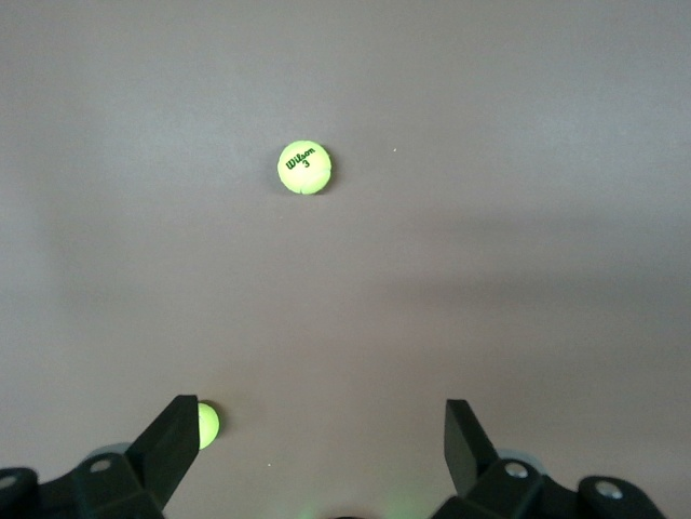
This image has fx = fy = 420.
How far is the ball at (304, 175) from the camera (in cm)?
52.3
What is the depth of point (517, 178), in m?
0.576
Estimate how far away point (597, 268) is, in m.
0.599
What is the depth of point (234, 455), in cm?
68.2
